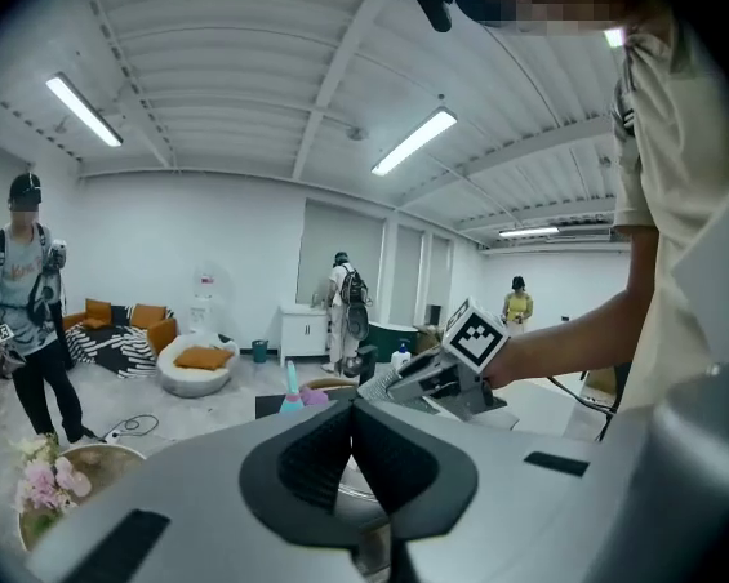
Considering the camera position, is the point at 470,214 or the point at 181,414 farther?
the point at 470,214

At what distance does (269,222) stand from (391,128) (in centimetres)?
208.2

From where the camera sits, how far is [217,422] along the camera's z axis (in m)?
1.139

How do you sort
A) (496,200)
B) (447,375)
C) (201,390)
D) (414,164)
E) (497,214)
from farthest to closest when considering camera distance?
(497,214) > (496,200) > (414,164) > (201,390) > (447,375)

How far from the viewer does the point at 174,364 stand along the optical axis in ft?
4.611

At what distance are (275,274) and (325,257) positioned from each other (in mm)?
870

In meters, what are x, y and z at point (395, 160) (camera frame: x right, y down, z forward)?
(0.351, -1.419, 1.908)

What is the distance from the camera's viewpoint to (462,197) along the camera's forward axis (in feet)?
10.006

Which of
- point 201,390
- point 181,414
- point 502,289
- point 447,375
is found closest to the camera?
point 447,375

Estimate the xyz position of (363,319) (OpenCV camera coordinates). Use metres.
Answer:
(-0.015, 0.362, 2.520)

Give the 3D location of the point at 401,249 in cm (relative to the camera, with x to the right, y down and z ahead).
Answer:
(75.2, -84.2, 386.7)

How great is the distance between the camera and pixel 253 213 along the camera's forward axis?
2550 millimetres

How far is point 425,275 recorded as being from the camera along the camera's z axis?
4.044 metres

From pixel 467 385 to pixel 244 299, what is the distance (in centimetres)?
300.7

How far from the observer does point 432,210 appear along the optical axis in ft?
12.352

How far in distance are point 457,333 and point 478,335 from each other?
2.7cm

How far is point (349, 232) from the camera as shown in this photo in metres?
3.368

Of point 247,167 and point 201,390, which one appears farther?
point 247,167

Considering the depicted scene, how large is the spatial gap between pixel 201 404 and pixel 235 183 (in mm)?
2934

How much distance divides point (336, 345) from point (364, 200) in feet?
8.401

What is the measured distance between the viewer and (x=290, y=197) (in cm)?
279.9

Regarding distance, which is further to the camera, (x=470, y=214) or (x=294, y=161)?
(x=470, y=214)

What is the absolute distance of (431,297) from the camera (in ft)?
13.952
